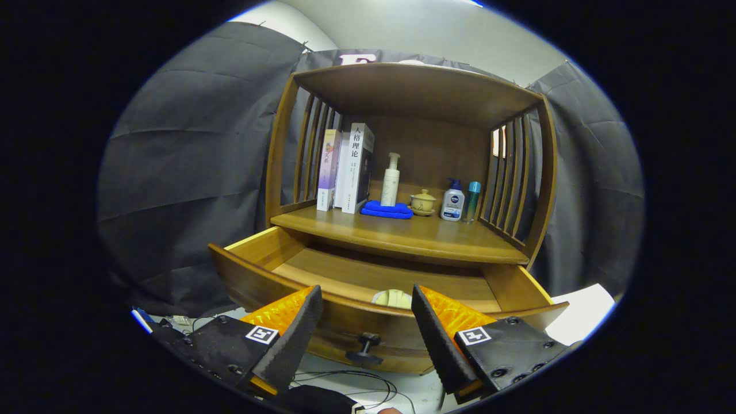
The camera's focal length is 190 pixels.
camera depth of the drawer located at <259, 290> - 0.17 meters
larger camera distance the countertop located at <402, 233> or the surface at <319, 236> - the surface at <319, 236>
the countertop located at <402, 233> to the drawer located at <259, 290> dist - 0.28 meters
